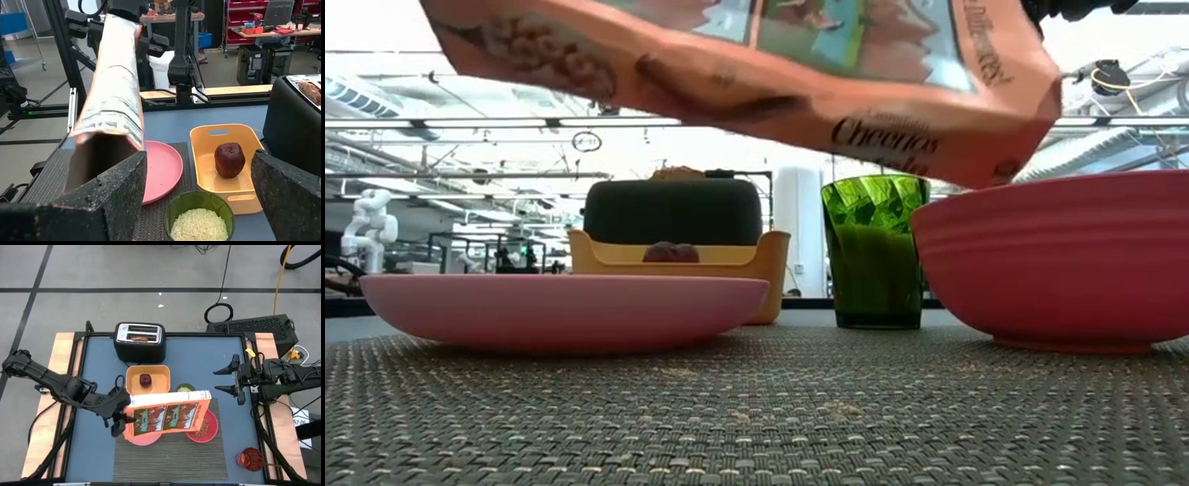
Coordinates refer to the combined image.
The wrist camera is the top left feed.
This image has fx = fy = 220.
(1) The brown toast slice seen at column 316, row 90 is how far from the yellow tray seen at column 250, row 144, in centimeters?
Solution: 17.2
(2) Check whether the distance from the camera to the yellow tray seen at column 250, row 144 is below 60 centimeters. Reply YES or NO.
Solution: YES
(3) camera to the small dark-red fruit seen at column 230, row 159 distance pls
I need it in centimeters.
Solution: 41.4
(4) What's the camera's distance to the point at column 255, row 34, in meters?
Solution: 2.704
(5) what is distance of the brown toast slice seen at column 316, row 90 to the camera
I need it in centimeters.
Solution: 37.2
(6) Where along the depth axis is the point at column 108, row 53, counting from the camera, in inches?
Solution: 9.1
